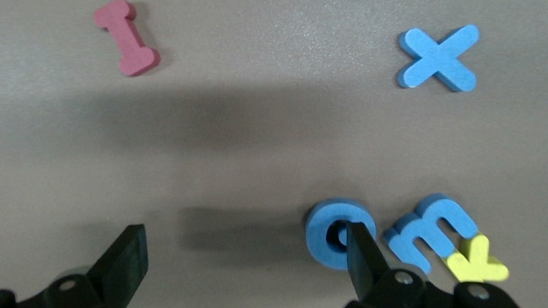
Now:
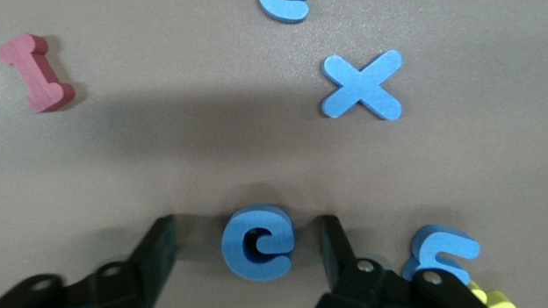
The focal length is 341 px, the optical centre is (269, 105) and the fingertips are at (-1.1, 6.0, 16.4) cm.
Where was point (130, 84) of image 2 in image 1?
[214, 51]
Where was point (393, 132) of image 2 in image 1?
[467, 104]
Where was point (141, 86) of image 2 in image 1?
[225, 53]
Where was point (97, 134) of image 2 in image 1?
[183, 102]
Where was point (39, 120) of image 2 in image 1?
[129, 83]
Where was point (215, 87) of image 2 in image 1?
[297, 56]
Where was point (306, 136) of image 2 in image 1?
[383, 106]
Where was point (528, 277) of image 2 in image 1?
out of view
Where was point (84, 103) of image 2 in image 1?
[171, 68]
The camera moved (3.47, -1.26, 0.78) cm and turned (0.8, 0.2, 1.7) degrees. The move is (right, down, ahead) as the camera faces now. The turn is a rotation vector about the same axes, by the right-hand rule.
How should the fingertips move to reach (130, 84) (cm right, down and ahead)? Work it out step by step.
Same point in image 1: (214, 51)
Lens distortion: small
Without the rotation = (214, 51) rotated by (-0.8, -0.2, -1.7) degrees = (211, 58)
Parallax in x = 211 - 130 = 81 px
Pixels from centre = 211 - 269 = -58 px
Depth = (focal length × move right - pixels from centre × move ahead) / parallax = (341 × 3.47 - (-58) × 0.78) / 81 = (1183.27 - (-45.24)) / 81 = 1228.51 / 81 = 15.2 cm
Right of the camera = (x - centre x) × depth / focal length = (130 - 269) × 15.2 / 341 = -6.2 cm
Down from the camera = (y - centre y) × depth / focal length = (84 - 105) × 15.2 / 341 = -0.9 cm
Offset = (right, down, depth) - fingertips = (-6.2, -0.9, 15.2) - (-1.1, 6.0, 16.4) = (-5.1, -6.9, -1.2) cm
Between the fingers? no
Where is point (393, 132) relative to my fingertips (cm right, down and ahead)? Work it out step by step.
Same point in image 1: (467, 104)
Lens distortion: small
Without the rotation = (467, 104) rotated by (-0.8, -0.2, -1.7) degrees = (465, 103)
Parallax in x = 465 - 393 = 72 px
Pixels from centre = 465 - 269 = 196 px
Depth = (focal length × move right - pixels from centre × move ahead) / parallax = (341 × 3.47 - 196 × 0.78) / 72 = (1183.27 - 152.88) / 72 = 1030.39 / 72 = 14.3 cm
Right of the camera = (x - centre x) × depth / focal length = (393 - 269) × 14.3 / 341 = 5.2 cm
Down from the camera = (y - centre y) × depth / focal length = (132 - 105) × 14.3 / 341 = 1.1 cm
Offset = (right, down, depth) - fingertips = (5.2, 1.1, 14.3) - (-1.1, 6.0, 16.4) = (6.3, -4.9, -2.1) cm
Between the fingers? no
